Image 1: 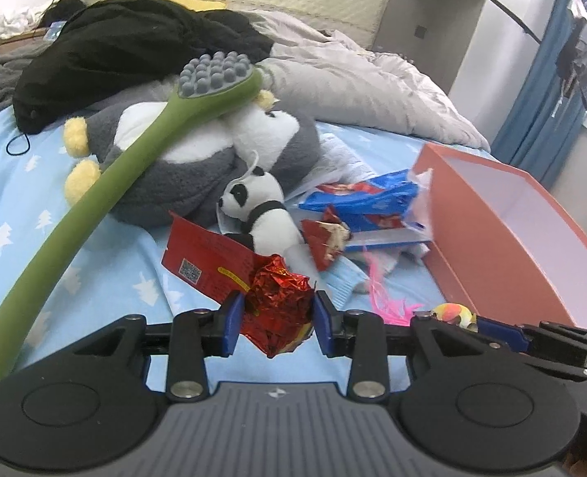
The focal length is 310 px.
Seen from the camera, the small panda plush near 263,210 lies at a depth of 301 mm.
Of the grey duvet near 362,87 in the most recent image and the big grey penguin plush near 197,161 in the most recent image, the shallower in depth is the big grey penguin plush.
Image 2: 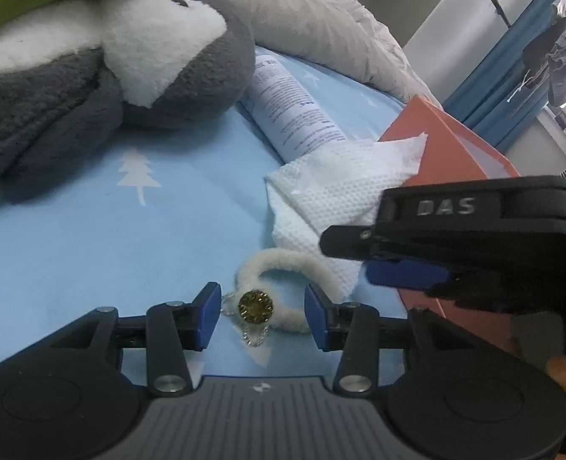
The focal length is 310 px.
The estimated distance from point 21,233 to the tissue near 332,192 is 203 mm.
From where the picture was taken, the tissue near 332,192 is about 227 mm away.
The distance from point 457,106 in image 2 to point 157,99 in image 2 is 2471 mm.
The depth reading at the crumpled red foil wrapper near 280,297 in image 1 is 151 mm.
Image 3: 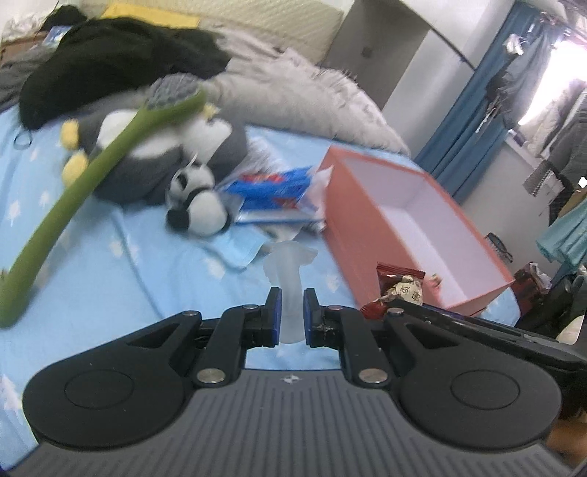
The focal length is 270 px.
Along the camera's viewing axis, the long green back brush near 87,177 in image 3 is 255 mm out.
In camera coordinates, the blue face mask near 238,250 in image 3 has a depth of 378 mm.
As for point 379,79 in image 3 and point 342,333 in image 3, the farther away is point 379,79 in image 3.
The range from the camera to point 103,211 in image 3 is 314 mm.
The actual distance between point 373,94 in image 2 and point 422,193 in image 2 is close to 515 mm.
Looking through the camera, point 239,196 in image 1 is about 305 mm away.
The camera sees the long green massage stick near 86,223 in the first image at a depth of 206 mm.
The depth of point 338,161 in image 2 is 235 mm.
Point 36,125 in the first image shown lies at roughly 360 mm from the camera.
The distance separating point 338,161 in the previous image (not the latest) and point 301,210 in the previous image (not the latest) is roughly 49 mm.
